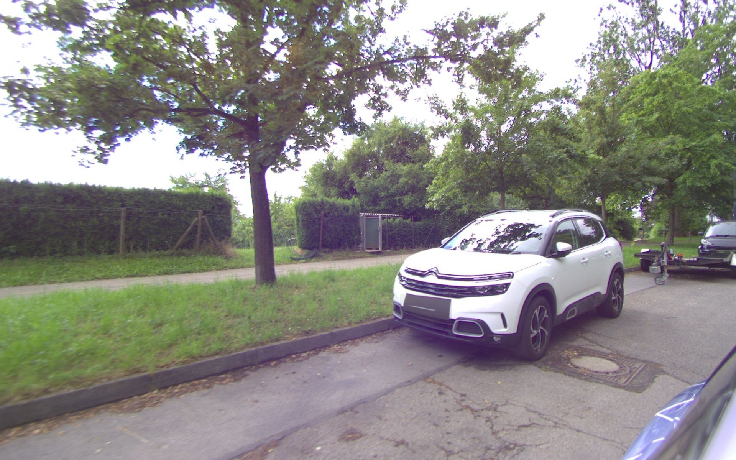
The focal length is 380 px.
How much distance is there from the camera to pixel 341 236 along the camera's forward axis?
17233 mm

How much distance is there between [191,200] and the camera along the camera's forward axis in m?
13.7

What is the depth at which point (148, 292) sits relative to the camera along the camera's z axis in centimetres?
578

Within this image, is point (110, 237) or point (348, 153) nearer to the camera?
point (110, 237)

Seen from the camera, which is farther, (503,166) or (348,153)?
(348,153)

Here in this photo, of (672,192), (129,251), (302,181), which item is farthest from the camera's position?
(302,181)

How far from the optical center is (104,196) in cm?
1182

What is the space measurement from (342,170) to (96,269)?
638 inches

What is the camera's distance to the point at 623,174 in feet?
46.1

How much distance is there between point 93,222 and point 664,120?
27616 mm

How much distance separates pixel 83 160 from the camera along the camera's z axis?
6900mm

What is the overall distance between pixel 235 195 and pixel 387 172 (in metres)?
39.3

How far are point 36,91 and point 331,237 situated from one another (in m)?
12.8

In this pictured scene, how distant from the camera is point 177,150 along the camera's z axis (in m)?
7.59

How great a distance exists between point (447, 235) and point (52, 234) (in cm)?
1148

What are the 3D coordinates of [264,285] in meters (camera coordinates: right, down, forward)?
(-1.73, 1.00, 6.67)

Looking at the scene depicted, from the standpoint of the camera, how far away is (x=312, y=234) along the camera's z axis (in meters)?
16.3

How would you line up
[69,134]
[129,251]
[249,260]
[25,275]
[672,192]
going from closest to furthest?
[69,134] → [25,275] → [129,251] → [249,260] → [672,192]

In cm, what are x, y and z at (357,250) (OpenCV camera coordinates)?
(-27, 111, 1760)

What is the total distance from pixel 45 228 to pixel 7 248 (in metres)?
0.95

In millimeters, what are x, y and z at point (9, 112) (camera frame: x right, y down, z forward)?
(-4884, -1500, 5258)

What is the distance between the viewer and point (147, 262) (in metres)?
11.7

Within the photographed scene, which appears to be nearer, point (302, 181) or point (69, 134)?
point (69, 134)
